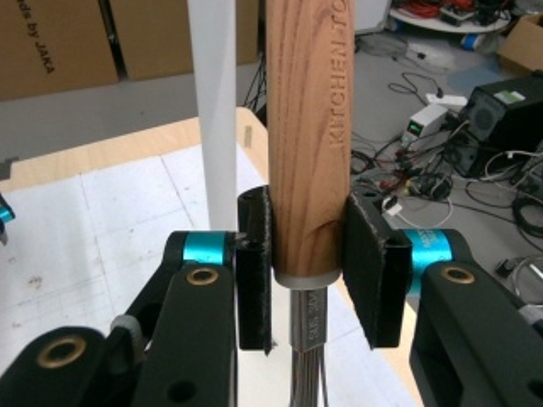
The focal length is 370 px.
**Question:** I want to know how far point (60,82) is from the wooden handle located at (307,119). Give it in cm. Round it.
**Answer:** approximately 206 centimeters

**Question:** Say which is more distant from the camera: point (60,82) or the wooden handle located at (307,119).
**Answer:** point (60,82)

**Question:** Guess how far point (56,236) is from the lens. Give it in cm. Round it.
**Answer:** approximately 49 centimeters

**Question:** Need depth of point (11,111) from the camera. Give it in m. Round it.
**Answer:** approximately 1.69 meters

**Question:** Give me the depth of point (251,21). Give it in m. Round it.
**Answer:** approximately 1.99 meters

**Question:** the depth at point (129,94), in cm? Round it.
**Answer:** approximately 183 centimeters

